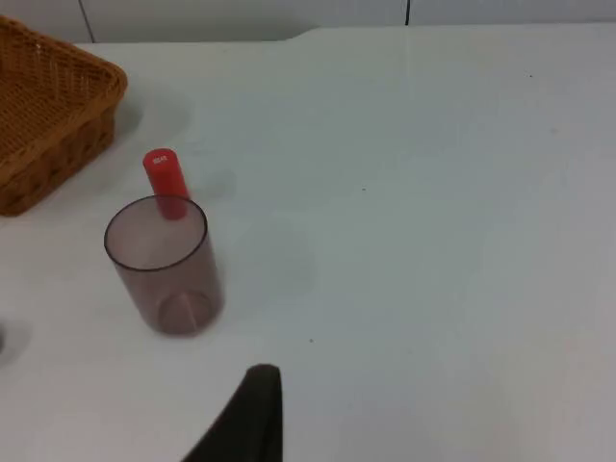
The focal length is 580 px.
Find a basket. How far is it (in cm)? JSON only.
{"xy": [61, 93], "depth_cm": 64.2}
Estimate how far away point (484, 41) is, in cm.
70.9
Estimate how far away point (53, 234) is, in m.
0.535
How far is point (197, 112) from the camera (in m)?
0.645
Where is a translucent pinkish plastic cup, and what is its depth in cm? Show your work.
Pixel: (161, 255)
Opposite edges: (148, 196), (176, 334)
Apparent size = sqrt((176 - 148)^2 + (334 - 196)^2) = 141 px
Physical size: about 10.7 cm
Distance = focal length * physical size / apparent size = 580 * 10.7 / 141 = 44.0 cm
